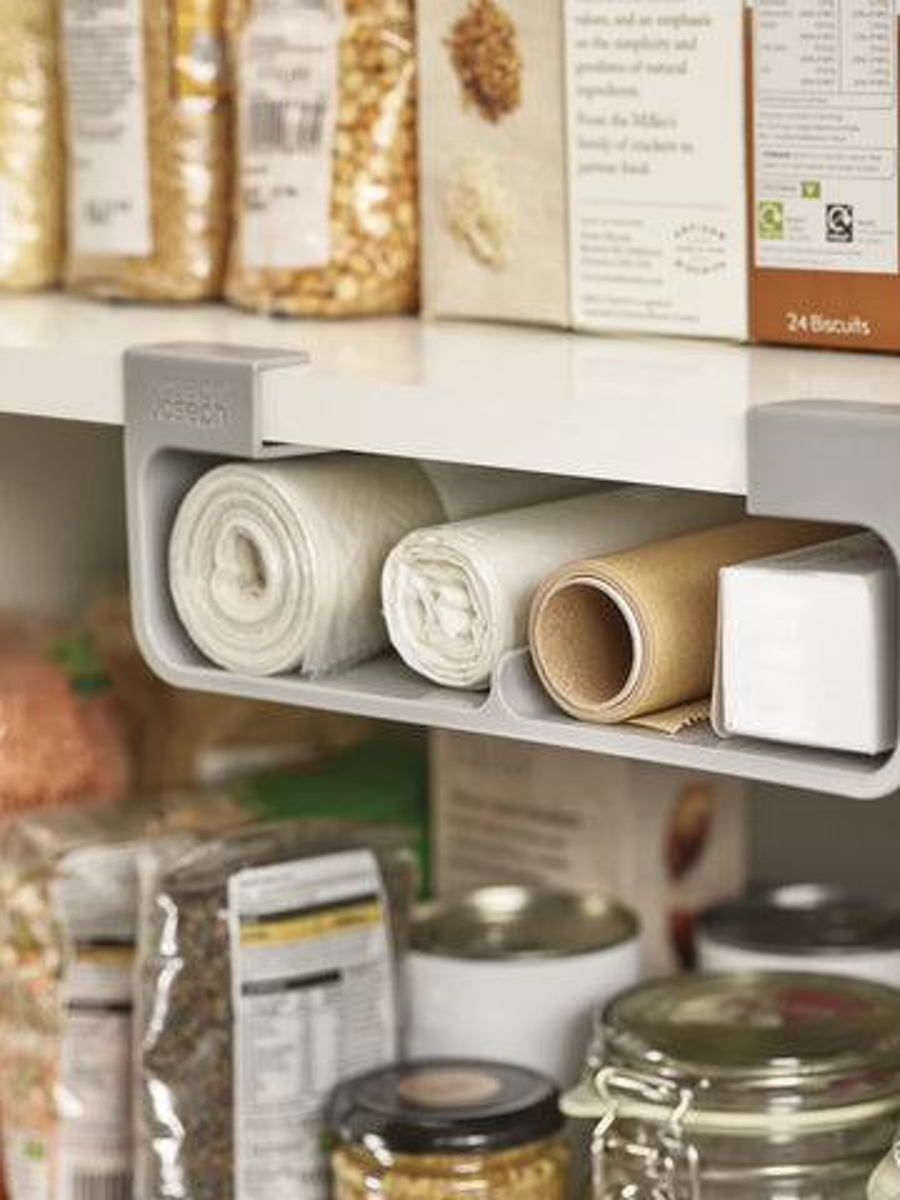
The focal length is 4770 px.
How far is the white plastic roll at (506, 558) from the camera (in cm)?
126.1
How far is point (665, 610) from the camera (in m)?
1.229
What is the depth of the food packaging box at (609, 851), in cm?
148.1
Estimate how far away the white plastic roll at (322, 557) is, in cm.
129.2
